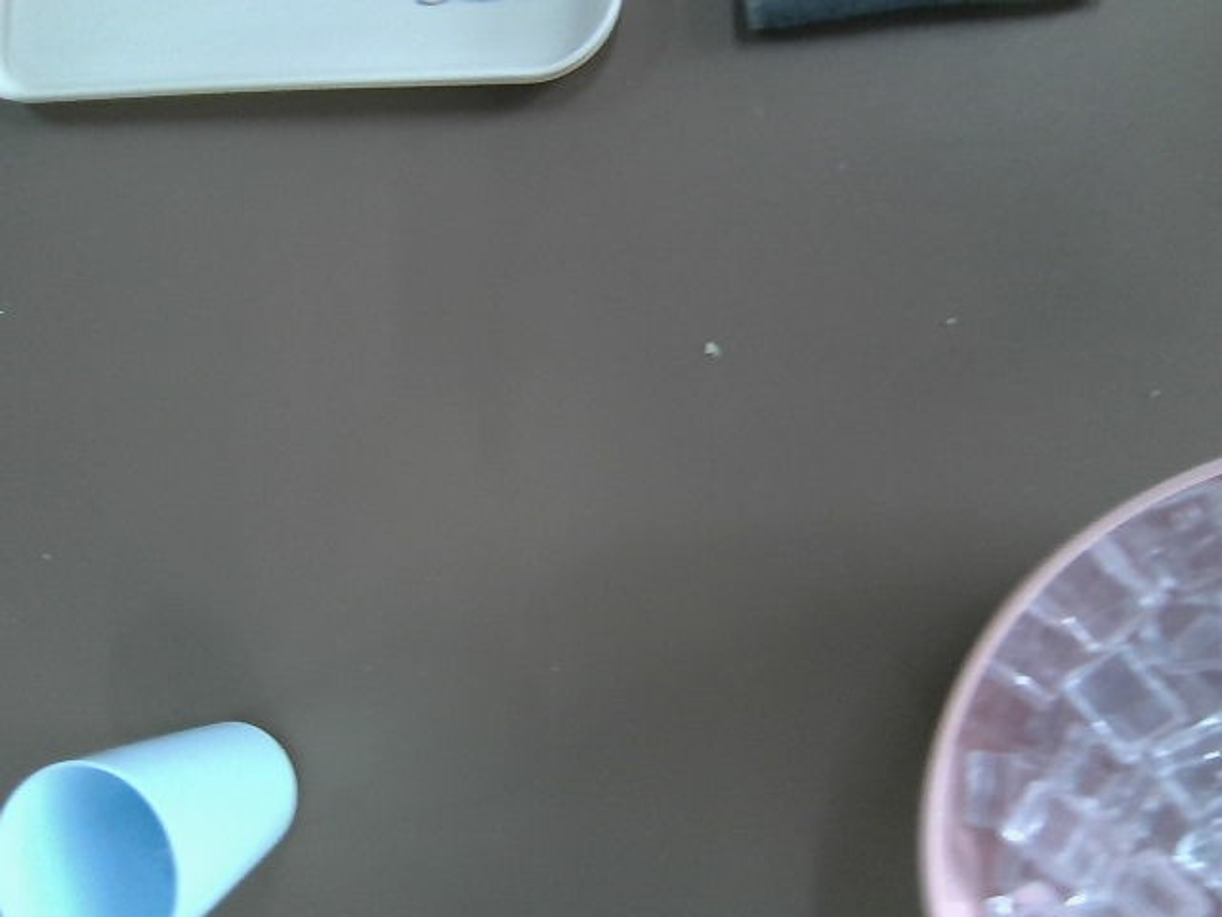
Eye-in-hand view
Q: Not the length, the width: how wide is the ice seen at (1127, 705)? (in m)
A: 0.025
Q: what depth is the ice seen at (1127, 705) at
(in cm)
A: 23.5
